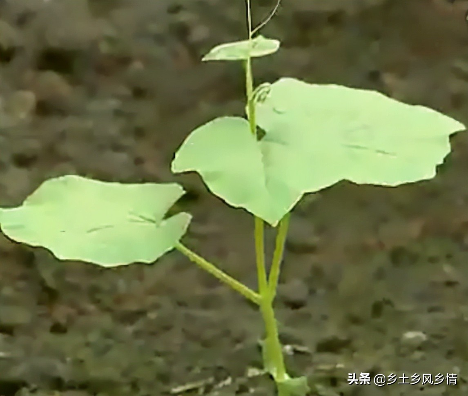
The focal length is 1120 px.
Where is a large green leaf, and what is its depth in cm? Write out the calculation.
Position in the image: (314, 146)
Edges: (172, 165), (464, 127)
Size in the image = √((464 - 172)² + (165 - 127)²) = 294 px
Actual size ≈ 10.0 cm
Distance from the camera = focal length · actual size / size in the image = 1120 · 10.0 / 294 = 38.1 cm
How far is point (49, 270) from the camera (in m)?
0.513
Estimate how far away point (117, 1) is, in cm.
55.2
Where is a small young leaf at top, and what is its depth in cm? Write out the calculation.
Position in the image: (243, 49)
Edges: (201, 58), (279, 43)
Size in the image = √((279 - 201)² + (58 - 43)²) = 79 px
Actual size ≈ 2.7 cm
Distance from the camera = focal length · actual size / size in the image = 1120 · 2.7 / 79 = 38.3 cm
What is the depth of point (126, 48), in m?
0.549
